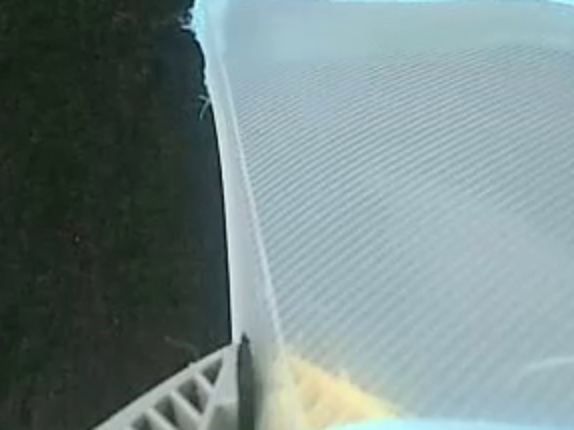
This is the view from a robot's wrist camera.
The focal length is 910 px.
* **the pouch near (529, 235) z distance from camera:** 0.231m.
* **farther from lens, the surface at (63, 119) or the surface at (533, 307):** The surface at (63, 119).
* **the pouch near (529, 235) to the surface at (15, 295) straight line:** 0.141m.
* **closer to camera (the surface at (557, 215) vs the surface at (37, 47)):** The surface at (557, 215).
* **real distance the surface at (63, 119) to the surface at (533, 307):** 0.150m.
